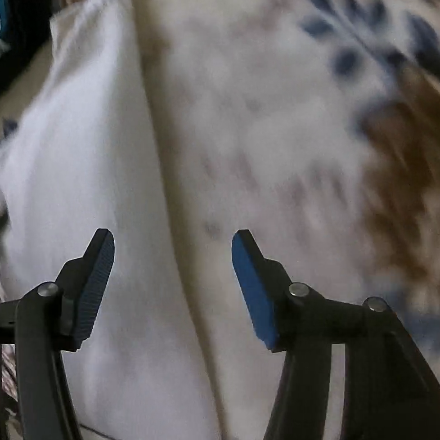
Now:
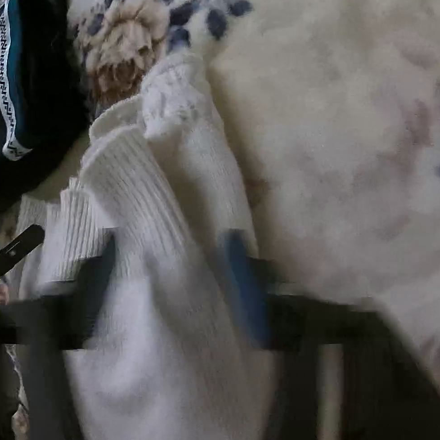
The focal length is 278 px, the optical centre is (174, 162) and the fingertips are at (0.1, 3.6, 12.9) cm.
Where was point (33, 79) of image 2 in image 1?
out of view
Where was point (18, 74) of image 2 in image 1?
out of view
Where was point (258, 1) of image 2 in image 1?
out of view
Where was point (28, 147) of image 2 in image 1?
[9, 44]
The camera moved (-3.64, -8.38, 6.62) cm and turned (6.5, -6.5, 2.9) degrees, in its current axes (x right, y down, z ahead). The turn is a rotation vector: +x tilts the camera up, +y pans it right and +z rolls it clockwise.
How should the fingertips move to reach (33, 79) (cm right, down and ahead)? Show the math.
Same point in image 1: out of view, so can't triangulate
Estimated depth ≈ 23.1 cm
Right of the camera ≈ -13.4 cm
Down from the camera ≈ -7.9 cm
From the fingertips = (right, down, depth) - fingertips = (-13.4, -7.9, 23.1) - (0.1, 3.6, 12.9) = (-13.5, -11.5, 10.2) cm
Would closing now pinch that exact spot? no
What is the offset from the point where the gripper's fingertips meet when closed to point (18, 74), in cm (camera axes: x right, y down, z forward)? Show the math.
Same point in image 1: out of view, so can't triangulate
Estimated depth ≈ 22.7 cm
Right of the camera ≈ -15.0 cm
Down from the camera ≈ -8.5 cm
From the fingertips = (right, down, depth) - fingertips = (-15.0, -8.5, 22.7) - (0.1, 3.6, 12.9) = (-15.1, -12.1, 9.8) cm
Would closing now pinch that exact spot? no
